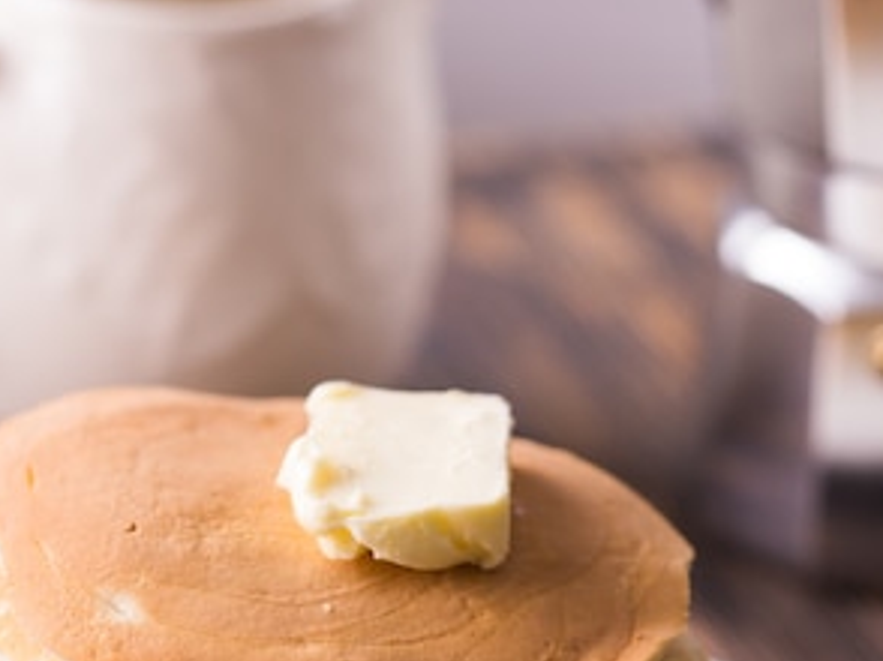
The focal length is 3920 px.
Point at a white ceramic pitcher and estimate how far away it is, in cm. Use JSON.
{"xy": [148, 130], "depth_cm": 72.5}
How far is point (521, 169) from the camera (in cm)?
91.7
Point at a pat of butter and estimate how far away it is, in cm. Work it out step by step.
Pixel: (403, 476)
Edges: (283, 458), (509, 491)
Apparent size = √((509 - 283)² + (491 - 458)²) = 228 px
True size ≈ 3.3 cm
Depth = focal length · true size / apparent size = 3920 · 3.3 / 228 = 56.7 cm
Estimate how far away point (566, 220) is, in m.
0.89
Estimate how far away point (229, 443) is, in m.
0.60
